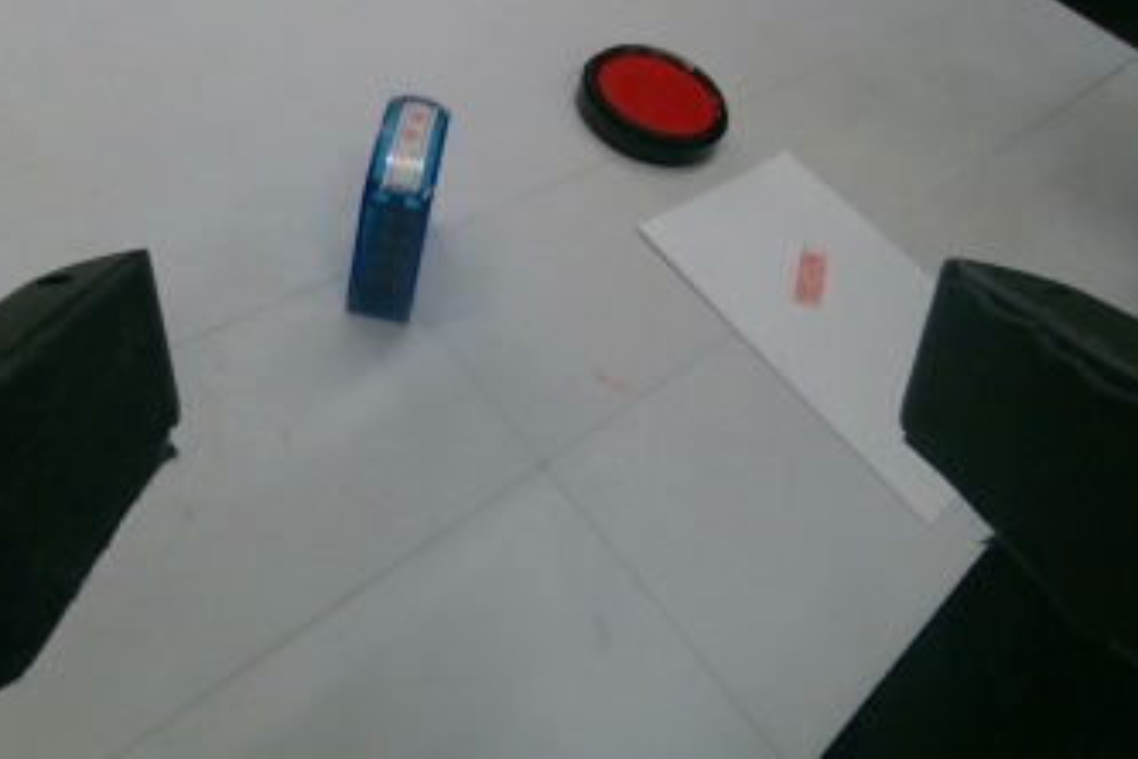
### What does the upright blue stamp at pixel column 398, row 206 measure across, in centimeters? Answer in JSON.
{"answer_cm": 1.8}

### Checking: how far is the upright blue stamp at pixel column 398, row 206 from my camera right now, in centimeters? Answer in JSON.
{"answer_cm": 21.2}

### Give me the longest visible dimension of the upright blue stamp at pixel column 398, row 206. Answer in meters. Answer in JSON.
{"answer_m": 0.069}

